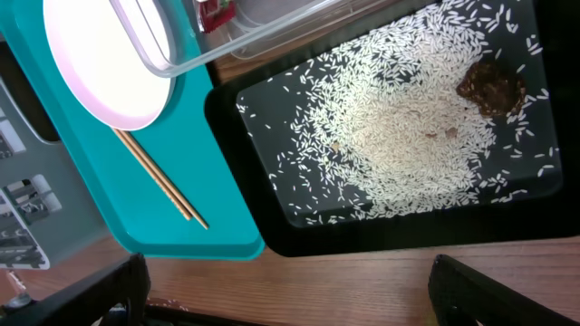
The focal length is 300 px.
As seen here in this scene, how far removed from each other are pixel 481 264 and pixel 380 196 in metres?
0.109

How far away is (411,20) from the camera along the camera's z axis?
21.6 cm

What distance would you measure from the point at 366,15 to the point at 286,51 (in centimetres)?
7.4

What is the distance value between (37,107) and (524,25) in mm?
578

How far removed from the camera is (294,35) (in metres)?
0.255

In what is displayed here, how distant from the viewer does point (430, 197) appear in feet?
0.865

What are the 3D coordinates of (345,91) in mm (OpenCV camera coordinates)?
(51, -61, 256)

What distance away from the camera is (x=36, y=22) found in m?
0.382

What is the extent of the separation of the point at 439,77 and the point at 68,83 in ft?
1.379

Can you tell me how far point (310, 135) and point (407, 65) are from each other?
0.105m

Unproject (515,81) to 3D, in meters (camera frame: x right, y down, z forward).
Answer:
(0.157, -0.055, 0.201)

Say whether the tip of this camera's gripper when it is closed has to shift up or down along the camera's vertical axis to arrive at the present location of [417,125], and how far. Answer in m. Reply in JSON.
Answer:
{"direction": "up", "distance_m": 0.065}

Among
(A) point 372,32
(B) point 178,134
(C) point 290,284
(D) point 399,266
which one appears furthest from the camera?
(C) point 290,284

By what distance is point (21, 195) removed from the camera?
1.332ft

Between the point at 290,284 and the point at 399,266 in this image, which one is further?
the point at 290,284

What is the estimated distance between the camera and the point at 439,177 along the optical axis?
9.94 inches

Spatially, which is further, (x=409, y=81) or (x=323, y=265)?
(x=323, y=265)

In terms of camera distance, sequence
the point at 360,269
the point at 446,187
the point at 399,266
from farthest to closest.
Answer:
the point at 360,269 > the point at 399,266 > the point at 446,187

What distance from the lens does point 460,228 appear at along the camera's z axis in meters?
0.250

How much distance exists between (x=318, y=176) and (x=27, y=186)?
1.363 ft

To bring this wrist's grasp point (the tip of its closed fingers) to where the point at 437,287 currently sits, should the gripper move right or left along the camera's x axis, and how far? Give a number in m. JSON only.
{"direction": "right", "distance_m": 0.047}

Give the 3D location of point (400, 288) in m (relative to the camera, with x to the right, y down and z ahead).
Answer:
(0.122, 0.137, 0.317)

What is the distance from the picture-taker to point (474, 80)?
20.6 centimetres

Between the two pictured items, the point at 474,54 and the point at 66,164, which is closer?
the point at 474,54

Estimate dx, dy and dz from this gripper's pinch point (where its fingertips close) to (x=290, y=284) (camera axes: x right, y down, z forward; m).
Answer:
(0.004, 0.126, 0.288)

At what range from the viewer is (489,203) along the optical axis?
9.69 inches

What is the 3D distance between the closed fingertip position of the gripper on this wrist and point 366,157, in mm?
195
